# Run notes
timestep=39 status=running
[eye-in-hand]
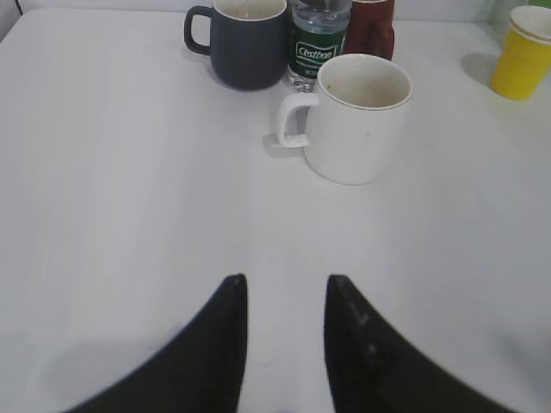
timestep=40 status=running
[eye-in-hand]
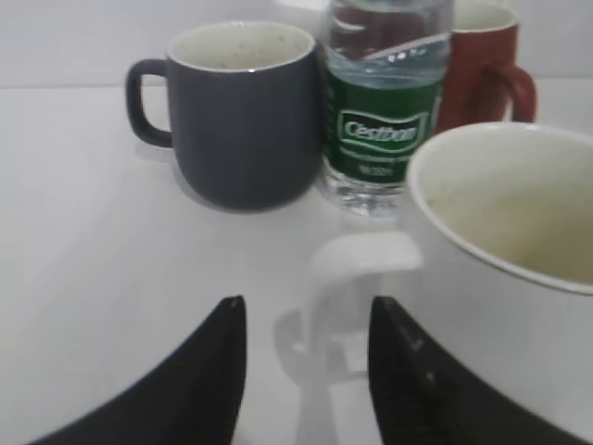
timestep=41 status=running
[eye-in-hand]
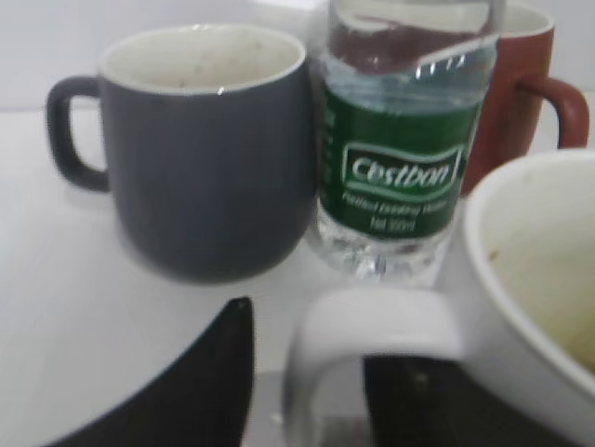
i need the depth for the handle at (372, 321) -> About 10.4 cm.
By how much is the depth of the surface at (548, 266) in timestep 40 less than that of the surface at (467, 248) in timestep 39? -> 16.8 cm.
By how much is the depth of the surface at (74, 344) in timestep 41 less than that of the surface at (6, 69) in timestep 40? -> 22.5 cm.
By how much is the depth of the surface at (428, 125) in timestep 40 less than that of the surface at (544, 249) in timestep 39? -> 12.6 cm.
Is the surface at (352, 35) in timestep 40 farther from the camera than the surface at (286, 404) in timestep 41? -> Yep.
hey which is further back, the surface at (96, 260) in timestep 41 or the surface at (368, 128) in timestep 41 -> The surface at (96, 260) in timestep 41.
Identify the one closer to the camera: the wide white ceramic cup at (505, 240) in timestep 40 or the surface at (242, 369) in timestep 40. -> The surface at (242, 369) in timestep 40.
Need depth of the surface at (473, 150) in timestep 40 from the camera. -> About 17.0 cm.
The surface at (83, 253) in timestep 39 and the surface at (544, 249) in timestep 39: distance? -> About 37.0 cm.
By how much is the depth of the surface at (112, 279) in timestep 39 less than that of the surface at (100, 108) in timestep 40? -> 5.4 cm.
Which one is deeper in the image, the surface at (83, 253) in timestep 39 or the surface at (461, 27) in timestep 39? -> The surface at (461, 27) in timestep 39.
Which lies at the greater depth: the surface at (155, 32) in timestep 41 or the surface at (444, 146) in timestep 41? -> The surface at (155, 32) in timestep 41.
